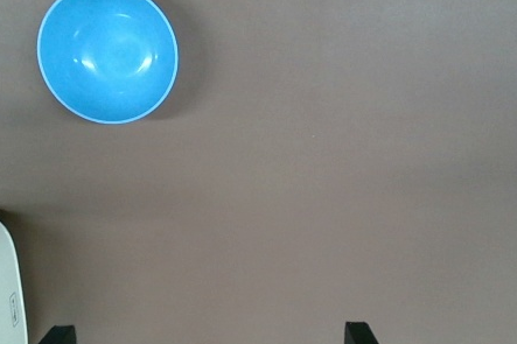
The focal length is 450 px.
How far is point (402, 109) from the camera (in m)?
0.521
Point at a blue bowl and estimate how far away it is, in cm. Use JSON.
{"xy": [106, 40], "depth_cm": 46.9}
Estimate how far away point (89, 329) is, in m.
0.578
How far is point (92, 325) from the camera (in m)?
0.577
